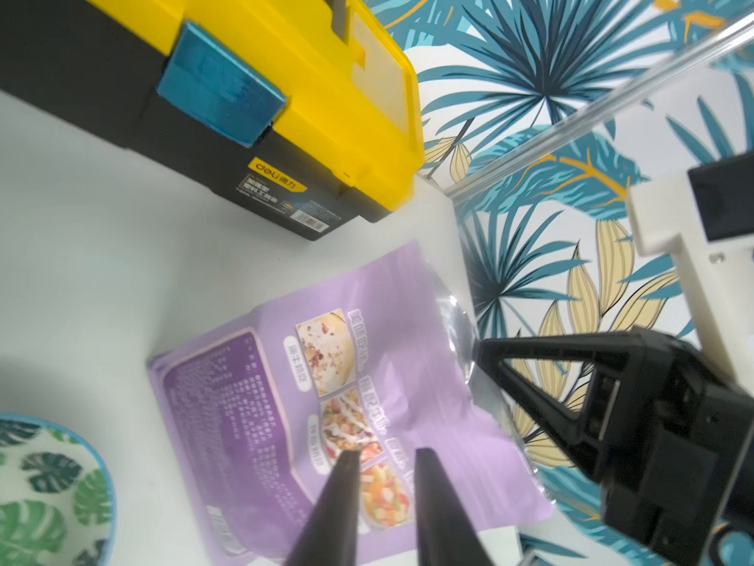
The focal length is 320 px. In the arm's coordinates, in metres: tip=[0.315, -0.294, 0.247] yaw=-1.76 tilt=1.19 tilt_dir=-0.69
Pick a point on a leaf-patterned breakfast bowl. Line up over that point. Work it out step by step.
Leaf-patterned breakfast bowl: at (23, 488)
Going straight down, the gripper lands at: (138, 461)
Gap right in the picture ~ -0.056 m
Gap up in the picture ~ -0.013 m
Picture right, in the arm's axes = (cos(yaw), sin(yaw)) = (cos(-1.76), sin(-1.76)) = (-0.188, -0.982)
Picture up, in the arm's axes = (-sin(yaw), cos(yaw)) = (0.982, -0.188)
Move = gap right * picture right + gap up * picture up = -0.056 * (-0.188, -0.982) + (-0.013) * (0.982, -0.188) = (-0.002, 0.057) m
Target = tip + move = (0.315, -0.294) + (-0.002, 0.057) = (0.313, -0.237) m
Distance to move = sqrt((-0.002)**2 + 0.057**2) = 0.057 m
Already lined up (within 0.02 m)? 0.057 >= 0.02, so no
